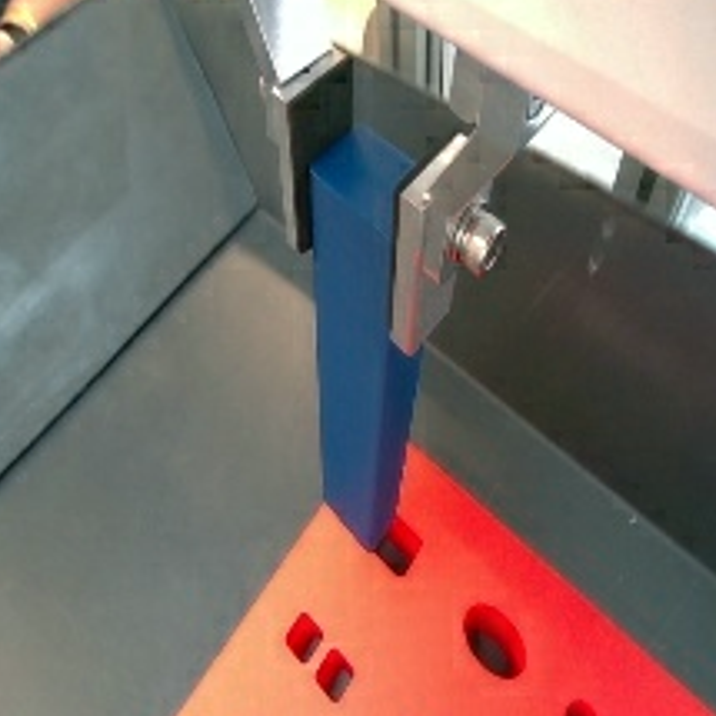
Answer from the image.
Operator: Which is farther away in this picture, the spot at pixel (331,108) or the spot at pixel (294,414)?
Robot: I think the spot at pixel (294,414).
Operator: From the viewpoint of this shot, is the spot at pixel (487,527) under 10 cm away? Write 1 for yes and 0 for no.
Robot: 0
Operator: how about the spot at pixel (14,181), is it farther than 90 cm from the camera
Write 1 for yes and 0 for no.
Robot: 0
